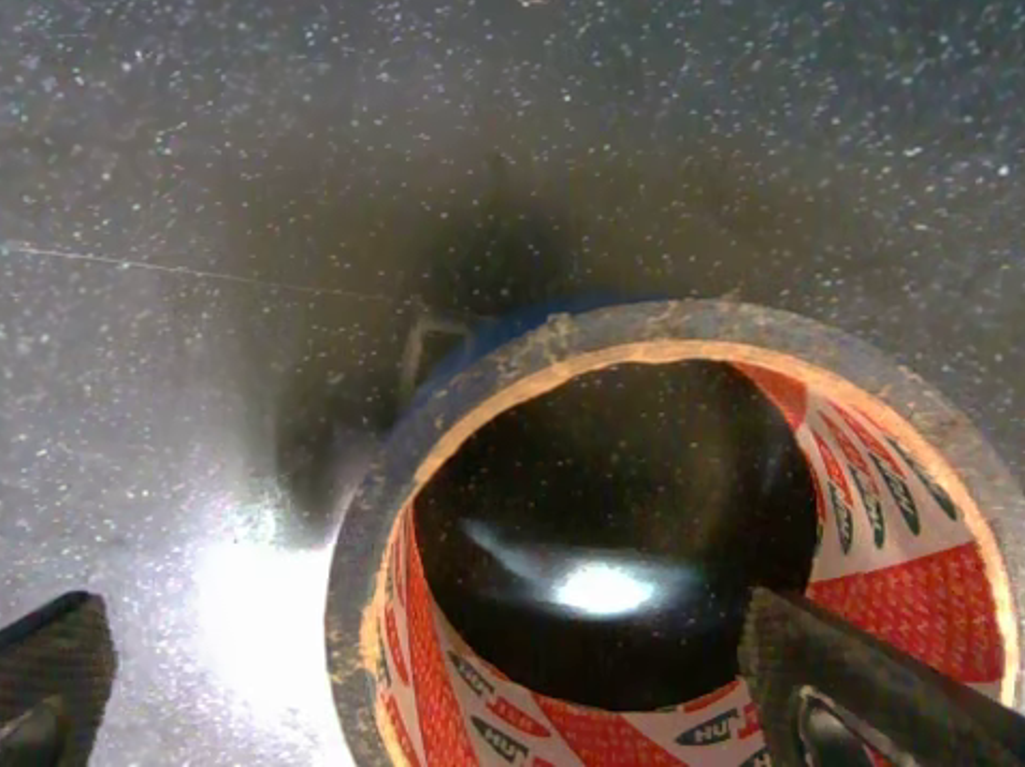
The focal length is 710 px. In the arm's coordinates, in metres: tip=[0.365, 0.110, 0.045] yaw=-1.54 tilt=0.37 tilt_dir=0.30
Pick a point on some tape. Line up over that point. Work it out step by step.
Tape: pixel (918, 563)
Spot straight below the gripper: (453, 513)
Error right in the image ≈ 0.064 m
Error up in the image ≈ 0.009 m, ignoring height (the point only appears below the landing spot because of the viewpoint)
Image right, in the arm's axes = (cos(yaw), sin(yaw)) = (cos(-1.54), sin(-1.54)) = (0.031, -1.000)
Image up, in the arm's axes = (-sin(yaw), cos(yaw)) = (1.000, 0.031)
Move = error right × image right + error up × image up = 0.064 × (0.031, -1.000) + 0.009 × (1.000, 0.031) = (0.011, -0.064) m
Goal = tip + move = (0.365, 0.110) + (0.011, -0.064) = (0.376, 0.046) m
Length of the move = √(0.011² + (-0.064)²) = 0.065 m
Lined up before the move (within 0.02 m)? 0.065 ≥ 0.02, so no
